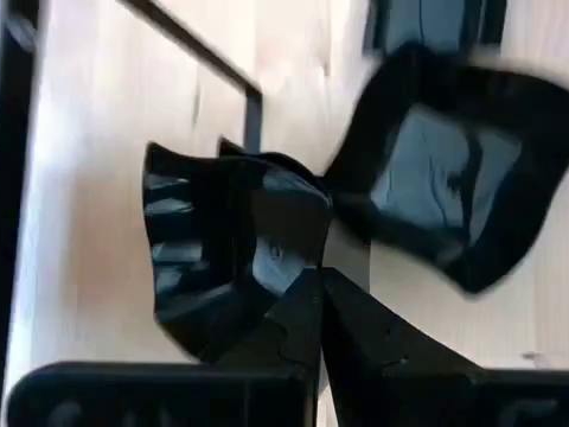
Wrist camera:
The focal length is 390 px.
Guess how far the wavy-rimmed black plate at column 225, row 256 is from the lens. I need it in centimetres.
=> 14.2
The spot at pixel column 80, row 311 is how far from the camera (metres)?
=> 0.261
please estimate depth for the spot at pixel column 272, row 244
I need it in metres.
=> 0.135
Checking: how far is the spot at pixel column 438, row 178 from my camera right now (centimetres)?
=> 16.5
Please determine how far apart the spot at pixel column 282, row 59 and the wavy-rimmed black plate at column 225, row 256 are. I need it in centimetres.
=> 13.9
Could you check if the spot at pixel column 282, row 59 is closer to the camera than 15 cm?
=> no
